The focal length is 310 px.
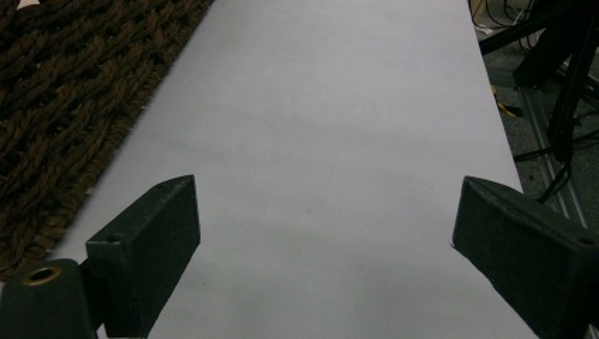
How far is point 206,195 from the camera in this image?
0.531ft

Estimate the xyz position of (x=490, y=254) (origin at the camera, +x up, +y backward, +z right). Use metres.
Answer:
(-0.022, -0.079, 0.050)

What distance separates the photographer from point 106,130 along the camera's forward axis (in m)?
0.16

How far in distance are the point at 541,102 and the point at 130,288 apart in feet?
5.38

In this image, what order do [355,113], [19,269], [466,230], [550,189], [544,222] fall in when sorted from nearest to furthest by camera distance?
[544,222]
[466,230]
[19,269]
[355,113]
[550,189]

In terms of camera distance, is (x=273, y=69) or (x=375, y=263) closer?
(x=375, y=263)

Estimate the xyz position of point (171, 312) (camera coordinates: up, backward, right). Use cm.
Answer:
(-6.1, -12.9, -5.4)

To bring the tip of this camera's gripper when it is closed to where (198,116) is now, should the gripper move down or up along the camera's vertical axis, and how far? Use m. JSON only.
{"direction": "up", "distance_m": 0.040}

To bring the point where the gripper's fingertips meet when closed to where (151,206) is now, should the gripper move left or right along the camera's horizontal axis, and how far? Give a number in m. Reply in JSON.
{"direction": "left", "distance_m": 0.044}

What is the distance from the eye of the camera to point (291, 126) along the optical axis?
0.19 metres

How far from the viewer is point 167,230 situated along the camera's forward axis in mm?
77

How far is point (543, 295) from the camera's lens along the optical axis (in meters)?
0.07

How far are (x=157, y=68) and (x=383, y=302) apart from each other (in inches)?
7.57

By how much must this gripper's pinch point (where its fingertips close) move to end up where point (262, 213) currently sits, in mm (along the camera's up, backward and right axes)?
(-16, -45, -28)

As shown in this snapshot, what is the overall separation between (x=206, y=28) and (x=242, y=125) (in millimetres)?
108

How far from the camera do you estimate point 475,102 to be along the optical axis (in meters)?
0.21

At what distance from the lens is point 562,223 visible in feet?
0.21

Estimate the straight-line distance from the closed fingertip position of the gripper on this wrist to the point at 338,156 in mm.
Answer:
72

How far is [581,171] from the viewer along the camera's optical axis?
1.09 meters

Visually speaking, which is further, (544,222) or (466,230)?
(466,230)

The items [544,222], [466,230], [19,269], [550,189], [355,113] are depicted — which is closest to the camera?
[544,222]

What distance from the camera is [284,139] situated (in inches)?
7.31

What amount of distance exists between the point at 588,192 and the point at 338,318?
1329 mm

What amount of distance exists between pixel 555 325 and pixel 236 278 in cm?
11.2

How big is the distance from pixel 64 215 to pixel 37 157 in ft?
0.10

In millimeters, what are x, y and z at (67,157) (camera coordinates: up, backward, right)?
(5, -141, -107)

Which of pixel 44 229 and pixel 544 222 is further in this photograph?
pixel 44 229
